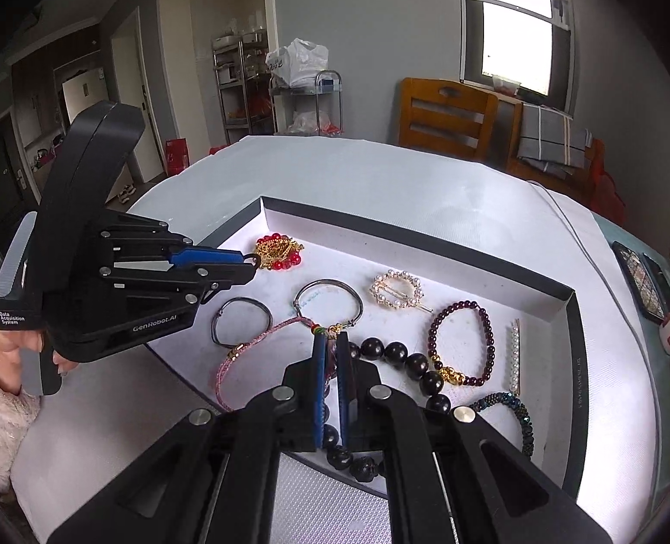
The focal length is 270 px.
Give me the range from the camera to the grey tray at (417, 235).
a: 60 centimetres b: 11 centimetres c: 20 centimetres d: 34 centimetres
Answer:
c
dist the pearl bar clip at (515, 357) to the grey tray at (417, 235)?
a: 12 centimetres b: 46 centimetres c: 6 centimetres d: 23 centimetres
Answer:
a
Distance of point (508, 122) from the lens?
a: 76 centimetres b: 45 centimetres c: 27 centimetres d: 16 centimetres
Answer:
a
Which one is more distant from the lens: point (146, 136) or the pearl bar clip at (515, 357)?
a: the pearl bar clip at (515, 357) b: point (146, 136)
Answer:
b
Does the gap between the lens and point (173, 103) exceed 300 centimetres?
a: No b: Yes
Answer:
a
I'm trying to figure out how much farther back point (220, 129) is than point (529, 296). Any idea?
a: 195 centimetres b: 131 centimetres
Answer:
a
